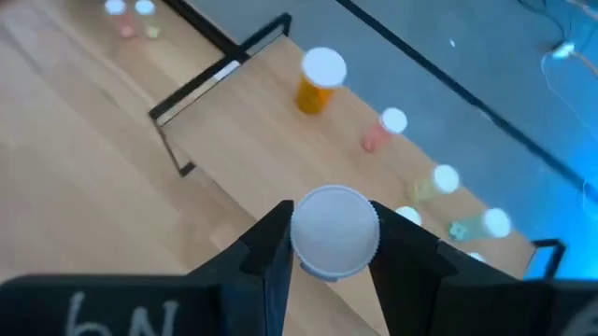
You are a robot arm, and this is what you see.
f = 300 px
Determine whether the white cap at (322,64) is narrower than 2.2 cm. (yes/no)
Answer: No
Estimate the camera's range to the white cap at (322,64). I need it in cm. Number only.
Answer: 30.8
